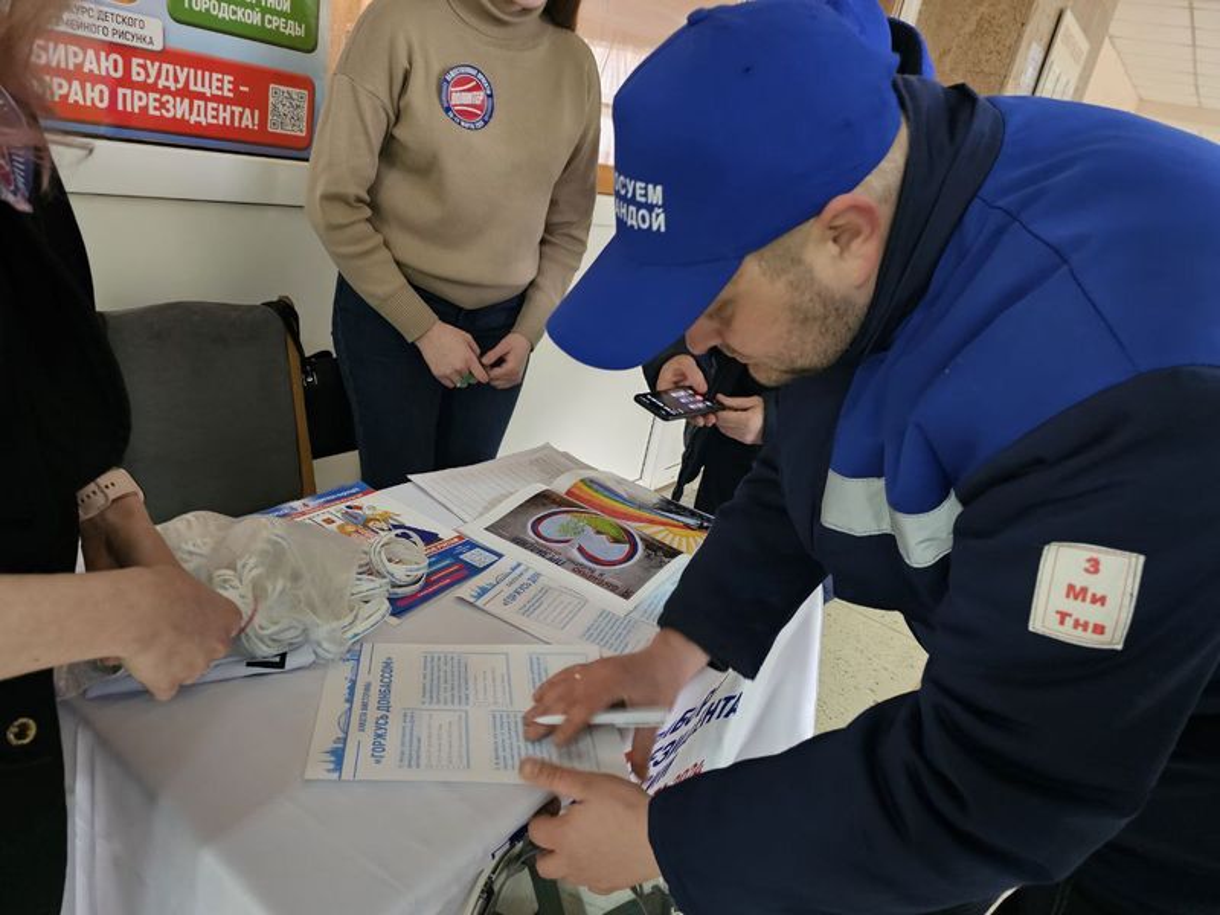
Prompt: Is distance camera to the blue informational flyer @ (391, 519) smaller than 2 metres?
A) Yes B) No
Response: A) Yes

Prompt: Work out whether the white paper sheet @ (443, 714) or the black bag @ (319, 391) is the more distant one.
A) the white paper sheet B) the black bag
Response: B) the black bag

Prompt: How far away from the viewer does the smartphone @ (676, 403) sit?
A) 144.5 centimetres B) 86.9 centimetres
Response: A) 144.5 centimetres

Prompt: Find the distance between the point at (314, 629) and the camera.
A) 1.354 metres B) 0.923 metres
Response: B) 0.923 metres

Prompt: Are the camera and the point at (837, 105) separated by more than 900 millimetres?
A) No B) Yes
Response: A) No

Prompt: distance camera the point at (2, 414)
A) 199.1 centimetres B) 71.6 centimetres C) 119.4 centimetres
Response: B) 71.6 centimetres

